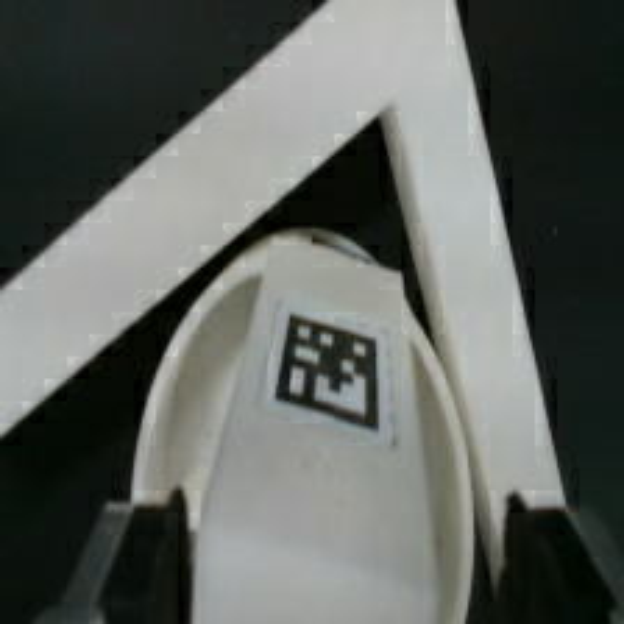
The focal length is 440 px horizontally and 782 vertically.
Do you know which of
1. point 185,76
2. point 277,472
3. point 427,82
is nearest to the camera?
point 277,472

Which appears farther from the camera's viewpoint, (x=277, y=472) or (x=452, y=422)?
(x=452, y=422)

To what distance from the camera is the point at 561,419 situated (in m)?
0.155

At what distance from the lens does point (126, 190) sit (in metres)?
0.118

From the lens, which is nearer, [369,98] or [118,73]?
[369,98]

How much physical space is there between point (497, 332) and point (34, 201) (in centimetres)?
14.8

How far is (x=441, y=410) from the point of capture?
0.411ft

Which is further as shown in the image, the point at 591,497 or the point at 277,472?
the point at 591,497

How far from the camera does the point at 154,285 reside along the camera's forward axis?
122 mm

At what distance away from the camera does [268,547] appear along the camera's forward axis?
63mm

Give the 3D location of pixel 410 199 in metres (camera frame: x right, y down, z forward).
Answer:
(0.026, -0.017, 0.122)

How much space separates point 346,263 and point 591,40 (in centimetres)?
9.5

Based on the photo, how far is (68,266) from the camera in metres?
0.120

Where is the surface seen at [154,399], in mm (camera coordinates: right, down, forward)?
(-46, 15, 126)

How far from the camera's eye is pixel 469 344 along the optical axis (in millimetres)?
122

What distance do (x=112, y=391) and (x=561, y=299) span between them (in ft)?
0.509

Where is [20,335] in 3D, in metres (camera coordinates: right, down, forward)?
(-0.082, 0.004, 0.122)

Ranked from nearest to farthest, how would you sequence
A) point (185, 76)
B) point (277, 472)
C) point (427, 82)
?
point (277, 472) → point (427, 82) → point (185, 76)

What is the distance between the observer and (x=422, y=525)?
0.071 m

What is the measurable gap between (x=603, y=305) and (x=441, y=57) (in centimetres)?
8.3

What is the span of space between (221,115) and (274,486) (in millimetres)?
68

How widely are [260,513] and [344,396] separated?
0.081 ft

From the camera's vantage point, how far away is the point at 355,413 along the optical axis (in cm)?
8.3
